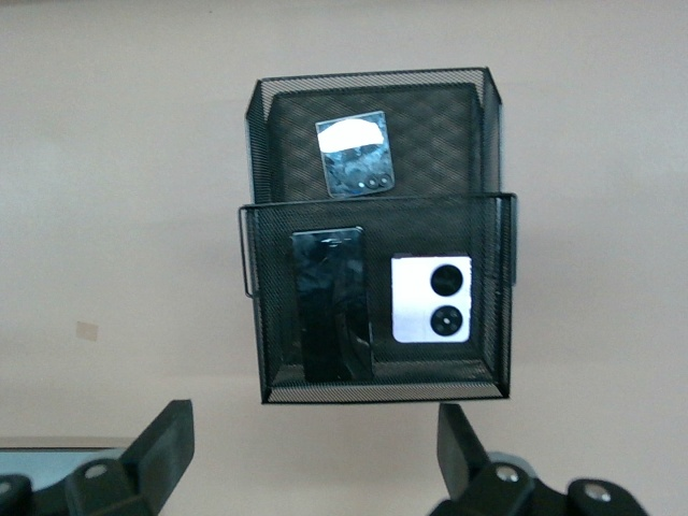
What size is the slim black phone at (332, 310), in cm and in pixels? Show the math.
Physical size: about 15.6 cm
Edge pixels: (326, 230), (339, 380)
Apparent size = sqrt((339 - 326)^2 + (380 - 230)^2) = 151 px
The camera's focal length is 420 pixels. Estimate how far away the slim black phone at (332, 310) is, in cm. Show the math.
Distance = focal length * physical size / apparent size = 420 * 15.6 / 151 = 43.4 cm
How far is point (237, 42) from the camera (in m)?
0.509
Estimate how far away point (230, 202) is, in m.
0.539
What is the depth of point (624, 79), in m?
0.498
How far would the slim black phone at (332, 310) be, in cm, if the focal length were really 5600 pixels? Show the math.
Distance = focal length * physical size / apparent size = 5600 * 15.6 / 151 = 578.5 cm
